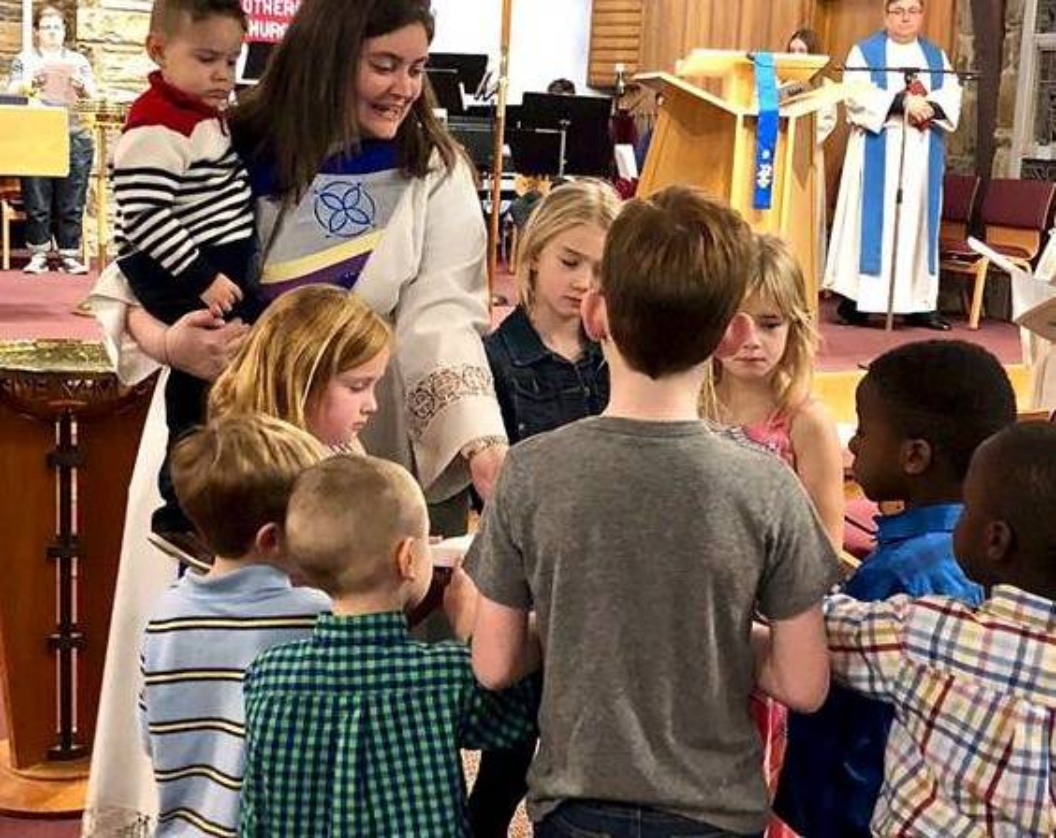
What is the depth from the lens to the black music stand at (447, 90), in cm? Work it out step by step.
Edge pixels: (447, 67), (447, 115)
True span across the view ≈ 31.3 cm
Apparent span = 115 - 67 = 48 px
Focal length ≈ 1620 px
Distance from the camera = focal length * true span / apparent span = 1620 * 31.3 / 48 = 1056.4 cm
